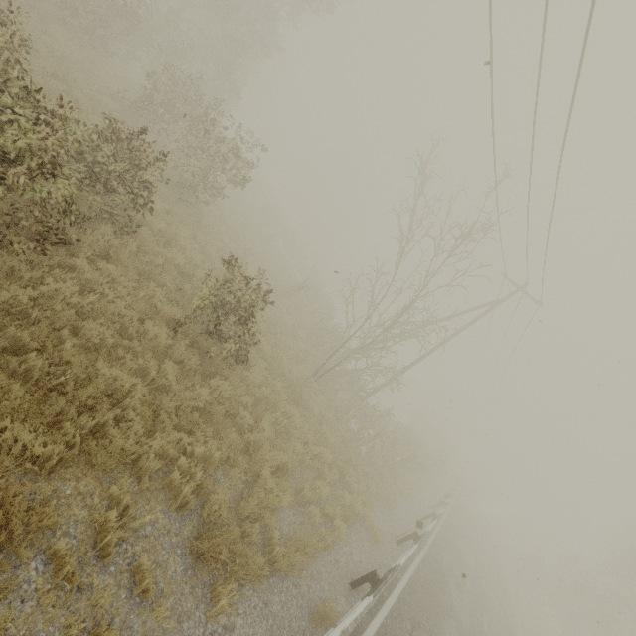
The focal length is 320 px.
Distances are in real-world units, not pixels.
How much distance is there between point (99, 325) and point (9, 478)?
2572mm

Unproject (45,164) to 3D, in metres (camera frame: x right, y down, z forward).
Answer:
(-3.90, -2.20, 4.55)

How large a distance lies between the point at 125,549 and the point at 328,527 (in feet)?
18.9

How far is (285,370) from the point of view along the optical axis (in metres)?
11.6

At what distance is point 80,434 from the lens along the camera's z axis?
452 cm

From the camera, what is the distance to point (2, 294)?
13.7 feet

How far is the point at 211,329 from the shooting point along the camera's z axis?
7477 mm

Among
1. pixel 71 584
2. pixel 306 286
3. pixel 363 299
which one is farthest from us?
pixel 363 299

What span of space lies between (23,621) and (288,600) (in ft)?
14.1

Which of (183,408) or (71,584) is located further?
(183,408)

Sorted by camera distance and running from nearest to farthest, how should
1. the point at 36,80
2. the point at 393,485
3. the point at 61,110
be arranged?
the point at 61,110 → the point at 36,80 → the point at 393,485

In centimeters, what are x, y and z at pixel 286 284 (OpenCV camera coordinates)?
(-218, -231, 2211)

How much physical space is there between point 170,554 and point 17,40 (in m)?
8.48

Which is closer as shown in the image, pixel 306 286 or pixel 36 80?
pixel 36 80

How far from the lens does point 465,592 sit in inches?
570

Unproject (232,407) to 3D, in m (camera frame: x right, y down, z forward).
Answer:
(-2.14, 2.24, 7.91)

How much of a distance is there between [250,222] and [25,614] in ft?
78.8

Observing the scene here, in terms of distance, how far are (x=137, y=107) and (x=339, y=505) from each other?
1807cm

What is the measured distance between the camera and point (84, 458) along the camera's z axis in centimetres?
440

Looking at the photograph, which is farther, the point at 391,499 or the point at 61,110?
the point at 391,499

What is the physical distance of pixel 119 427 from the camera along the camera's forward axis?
5094 mm

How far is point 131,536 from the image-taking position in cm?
391
